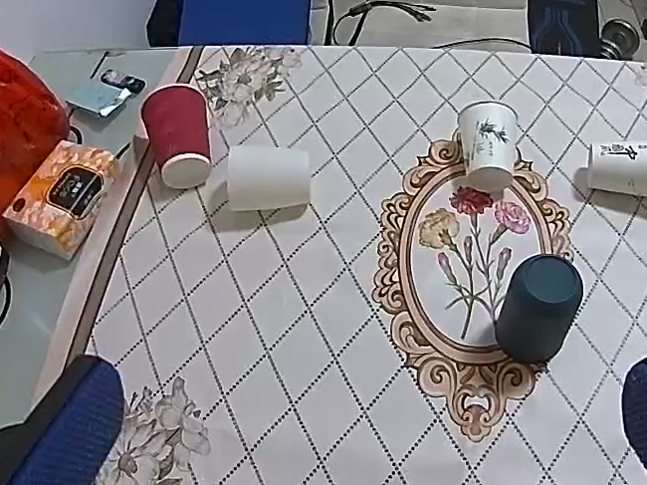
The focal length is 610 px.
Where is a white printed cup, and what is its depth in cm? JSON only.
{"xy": [488, 142], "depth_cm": 67.7}
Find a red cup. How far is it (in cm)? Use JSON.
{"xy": [175, 134], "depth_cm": 69.7}
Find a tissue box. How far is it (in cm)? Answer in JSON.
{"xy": [63, 194], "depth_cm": 66.2}
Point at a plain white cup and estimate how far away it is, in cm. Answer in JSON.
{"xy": [269, 179], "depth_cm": 65.9}
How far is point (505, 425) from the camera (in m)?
0.524
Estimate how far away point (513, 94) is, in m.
0.816
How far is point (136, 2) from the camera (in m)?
1.309
